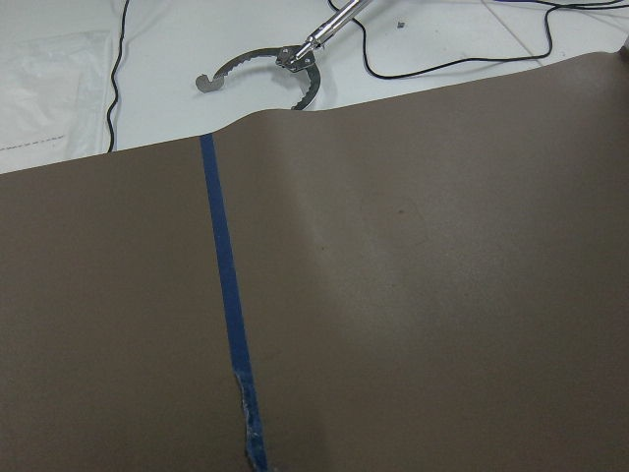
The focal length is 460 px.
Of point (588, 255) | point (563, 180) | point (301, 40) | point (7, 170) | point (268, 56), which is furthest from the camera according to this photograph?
point (301, 40)

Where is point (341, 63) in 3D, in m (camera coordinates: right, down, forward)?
(0.034, -0.227, 0.591)

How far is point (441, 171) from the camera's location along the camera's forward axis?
329 mm

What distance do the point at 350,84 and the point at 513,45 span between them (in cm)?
22.9

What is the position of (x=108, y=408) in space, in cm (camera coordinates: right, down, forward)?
(-10.9, 9.0, 24.1)

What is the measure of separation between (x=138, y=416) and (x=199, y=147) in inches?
7.86

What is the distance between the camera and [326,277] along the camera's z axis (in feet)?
0.922

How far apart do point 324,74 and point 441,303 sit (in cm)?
40.1

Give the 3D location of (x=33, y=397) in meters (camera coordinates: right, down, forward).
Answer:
(-0.152, 0.086, 0.246)

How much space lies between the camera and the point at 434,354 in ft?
0.820

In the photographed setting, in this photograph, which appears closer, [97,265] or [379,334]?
[379,334]

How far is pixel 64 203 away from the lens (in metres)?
0.326

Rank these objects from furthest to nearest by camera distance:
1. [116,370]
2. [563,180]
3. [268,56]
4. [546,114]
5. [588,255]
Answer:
[268,56], [546,114], [563,180], [588,255], [116,370]

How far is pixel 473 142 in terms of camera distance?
34.5 centimetres

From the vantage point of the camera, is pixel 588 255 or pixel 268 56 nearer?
pixel 588 255

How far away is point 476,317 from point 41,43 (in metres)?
0.688

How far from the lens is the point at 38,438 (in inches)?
9.18

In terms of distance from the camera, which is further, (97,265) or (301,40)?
(301,40)

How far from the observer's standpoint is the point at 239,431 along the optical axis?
0.231 m

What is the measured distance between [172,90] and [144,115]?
5.2 centimetres

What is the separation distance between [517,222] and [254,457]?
8.45 inches

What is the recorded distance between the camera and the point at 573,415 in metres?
0.228

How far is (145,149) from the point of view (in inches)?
13.96
